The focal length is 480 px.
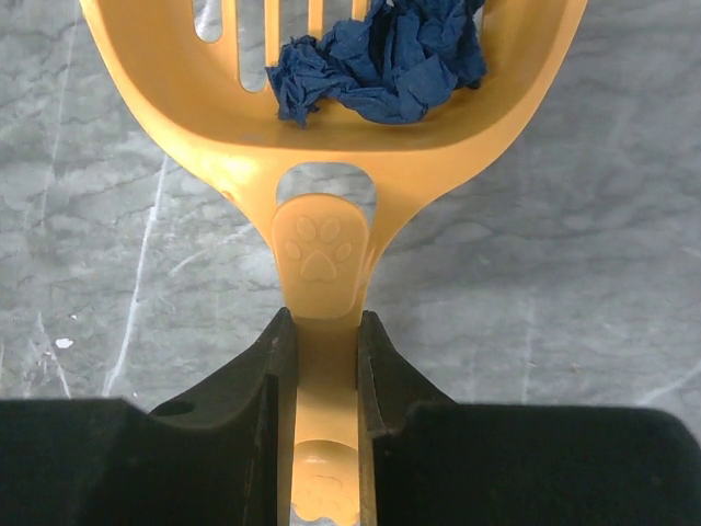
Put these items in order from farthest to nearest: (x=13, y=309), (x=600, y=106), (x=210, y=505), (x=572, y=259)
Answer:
(x=13, y=309) → (x=572, y=259) → (x=600, y=106) → (x=210, y=505)

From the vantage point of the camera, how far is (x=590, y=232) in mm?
176

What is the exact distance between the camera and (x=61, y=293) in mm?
198

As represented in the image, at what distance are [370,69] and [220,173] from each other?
42mm

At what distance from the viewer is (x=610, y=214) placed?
17.3cm

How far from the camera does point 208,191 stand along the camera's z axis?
0.581ft

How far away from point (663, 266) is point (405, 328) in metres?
0.101

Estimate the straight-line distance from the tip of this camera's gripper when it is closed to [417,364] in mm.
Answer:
68

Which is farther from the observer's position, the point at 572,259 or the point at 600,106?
the point at 572,259

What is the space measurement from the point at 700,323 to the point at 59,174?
0.256 m

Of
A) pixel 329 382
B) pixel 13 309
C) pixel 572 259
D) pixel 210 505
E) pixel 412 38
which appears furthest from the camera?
pixel 13 309

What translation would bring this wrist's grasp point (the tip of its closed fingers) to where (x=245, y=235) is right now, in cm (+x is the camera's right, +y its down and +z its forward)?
(-3.4, -2.9, 3.4)

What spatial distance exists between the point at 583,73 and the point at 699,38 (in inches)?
1.42

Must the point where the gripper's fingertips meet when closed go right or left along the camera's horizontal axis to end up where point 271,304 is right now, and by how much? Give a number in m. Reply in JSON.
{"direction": "left", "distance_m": 0.026}

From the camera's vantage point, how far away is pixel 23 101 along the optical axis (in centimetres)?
16.8

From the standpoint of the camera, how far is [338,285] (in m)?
0.114

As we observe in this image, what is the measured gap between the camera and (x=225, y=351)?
8.05 inches

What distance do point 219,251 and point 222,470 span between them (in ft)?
0.430

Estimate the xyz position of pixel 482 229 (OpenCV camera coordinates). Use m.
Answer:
(0.049, -0.012, 0.178)

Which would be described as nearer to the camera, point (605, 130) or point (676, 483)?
point (676, 483)

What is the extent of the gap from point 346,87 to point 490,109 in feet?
0.109

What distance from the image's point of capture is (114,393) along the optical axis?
8.53 inches

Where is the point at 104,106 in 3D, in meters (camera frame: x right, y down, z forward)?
(-0.087, -0.055, 0.167)

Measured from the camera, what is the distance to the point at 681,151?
0.163 m

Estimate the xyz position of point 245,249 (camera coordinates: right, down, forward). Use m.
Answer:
(-0.041, -0.005, 0.186)

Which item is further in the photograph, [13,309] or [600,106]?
[13,309]

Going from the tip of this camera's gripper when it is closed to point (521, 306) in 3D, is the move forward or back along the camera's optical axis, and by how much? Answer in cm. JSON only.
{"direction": "forward", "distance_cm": 4.0}
